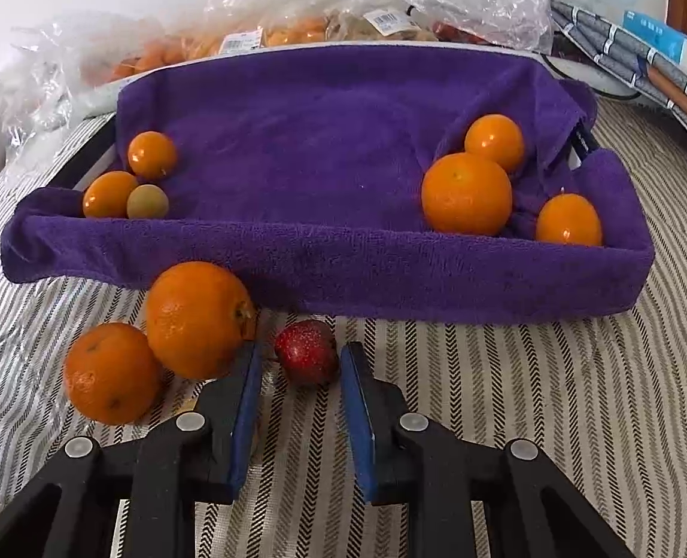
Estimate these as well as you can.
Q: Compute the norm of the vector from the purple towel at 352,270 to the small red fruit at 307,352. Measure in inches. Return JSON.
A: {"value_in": 1.3}
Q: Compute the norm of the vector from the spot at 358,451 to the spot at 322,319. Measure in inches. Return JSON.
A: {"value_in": 2.8}
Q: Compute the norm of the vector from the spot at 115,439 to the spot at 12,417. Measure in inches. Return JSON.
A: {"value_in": 2.8}
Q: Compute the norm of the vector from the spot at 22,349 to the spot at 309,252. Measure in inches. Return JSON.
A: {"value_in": 6.8}
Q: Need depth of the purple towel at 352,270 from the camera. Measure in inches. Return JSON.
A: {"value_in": 5.0}
